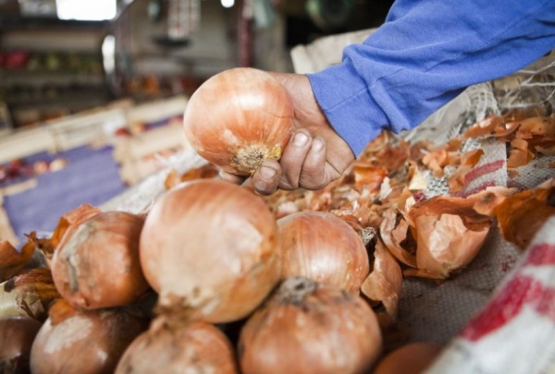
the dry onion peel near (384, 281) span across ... 2.8 centimetres.
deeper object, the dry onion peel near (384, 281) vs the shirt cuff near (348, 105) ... The shirt cuff.
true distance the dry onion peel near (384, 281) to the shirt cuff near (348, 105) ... 21.2 centimetres.
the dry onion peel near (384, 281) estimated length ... 5.8 centimetres.
